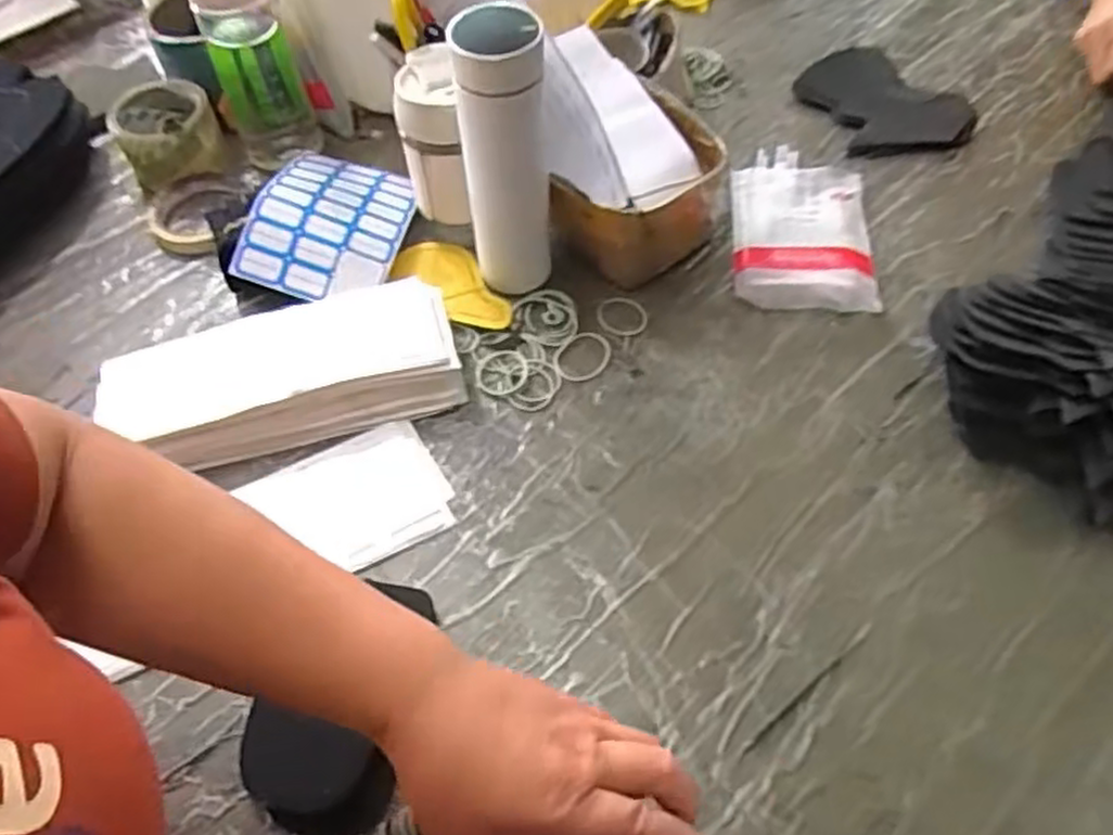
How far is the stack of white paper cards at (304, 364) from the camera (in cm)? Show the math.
Edge pixels: (95, 423), (452, 334)
Physical span ≈ 29.1 cm
Span in pixels = √((452 − 95)² + (423 − 334)²) = 368 px
Focal length ≈ 790 px
Depth = focal length × physical span ÷ span in pixels = 790 × 29.1 ÷ 368 = 62.5 cm
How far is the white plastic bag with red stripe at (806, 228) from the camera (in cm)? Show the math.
Edge pixels: (784, 144), (784, 309)
Physical span ≈ 15.0 cm
Span in pixels = 309 − 144 = 165 px
Depth = focal length × physical span ÷ span in pixels = 790 × 15.0 ÷ 165 = 71.8 cm
